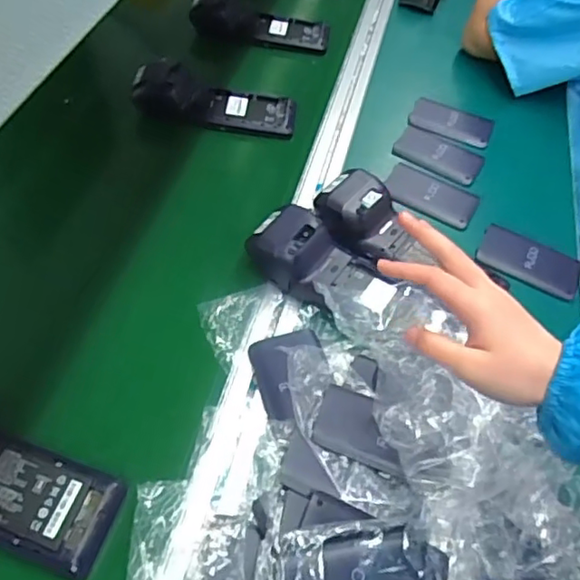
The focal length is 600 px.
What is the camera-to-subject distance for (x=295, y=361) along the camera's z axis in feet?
1.77

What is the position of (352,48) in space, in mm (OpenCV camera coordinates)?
(100, -391, 957)

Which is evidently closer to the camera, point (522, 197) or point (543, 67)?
point (543, 67)

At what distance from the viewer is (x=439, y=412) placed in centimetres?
54.1

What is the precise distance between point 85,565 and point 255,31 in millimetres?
783

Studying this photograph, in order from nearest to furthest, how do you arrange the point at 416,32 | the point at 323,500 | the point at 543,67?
the point at 323,500, the point at 543,67, the point at 416,32

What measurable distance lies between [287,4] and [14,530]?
988mm

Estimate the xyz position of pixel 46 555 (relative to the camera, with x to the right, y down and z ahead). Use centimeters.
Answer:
(-18.6, 20.3, 45.5)

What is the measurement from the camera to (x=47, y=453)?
1.630 feet

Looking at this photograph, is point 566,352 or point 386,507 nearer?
point 566,352

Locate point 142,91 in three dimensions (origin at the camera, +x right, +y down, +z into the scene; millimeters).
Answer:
(-191, -257, 748)

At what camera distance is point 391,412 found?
20.75 inches

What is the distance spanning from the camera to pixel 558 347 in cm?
41.4

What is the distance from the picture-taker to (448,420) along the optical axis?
54.0 cm

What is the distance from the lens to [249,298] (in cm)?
62.7

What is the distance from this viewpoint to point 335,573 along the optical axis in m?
0.43

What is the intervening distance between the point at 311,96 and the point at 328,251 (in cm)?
42.0

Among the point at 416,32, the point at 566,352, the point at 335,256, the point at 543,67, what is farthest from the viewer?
the point at 416,32

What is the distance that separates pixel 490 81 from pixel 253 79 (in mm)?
373

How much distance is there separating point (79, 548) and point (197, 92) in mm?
584

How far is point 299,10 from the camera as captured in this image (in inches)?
43.82

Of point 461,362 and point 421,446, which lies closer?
point 461,362

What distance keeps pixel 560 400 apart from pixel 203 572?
282 millimetres
